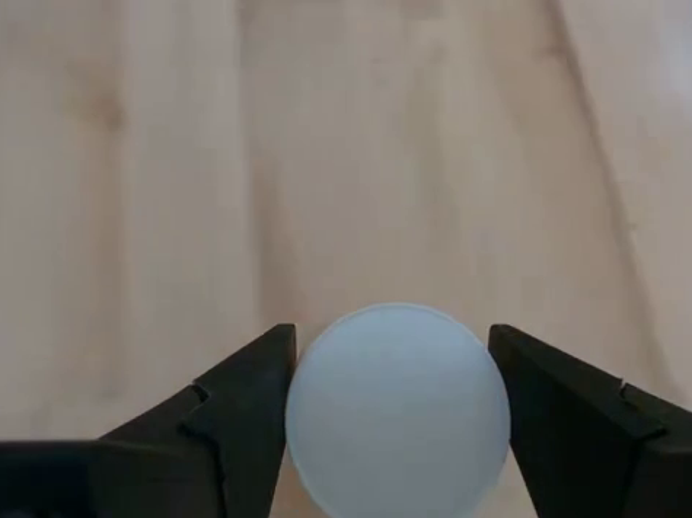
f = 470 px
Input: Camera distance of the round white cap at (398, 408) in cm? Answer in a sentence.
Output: The camera is 8.7 centimeters from the round white cap at (398, 408).
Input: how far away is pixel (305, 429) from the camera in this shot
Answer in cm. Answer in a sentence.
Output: It's roughly 8.6 centimeters from the lens.
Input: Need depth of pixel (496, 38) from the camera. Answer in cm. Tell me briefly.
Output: Looks like 18.9 centimeters.
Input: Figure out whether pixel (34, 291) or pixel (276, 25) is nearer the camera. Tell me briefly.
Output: Pixel (34, 291), by the look of it.
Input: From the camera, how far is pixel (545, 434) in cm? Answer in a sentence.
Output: It's about 8.1 centimeters away.
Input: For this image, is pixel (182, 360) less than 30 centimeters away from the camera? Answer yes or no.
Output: Yes.
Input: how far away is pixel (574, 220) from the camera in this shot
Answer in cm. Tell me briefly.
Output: Roughly 16.9 centimeters.
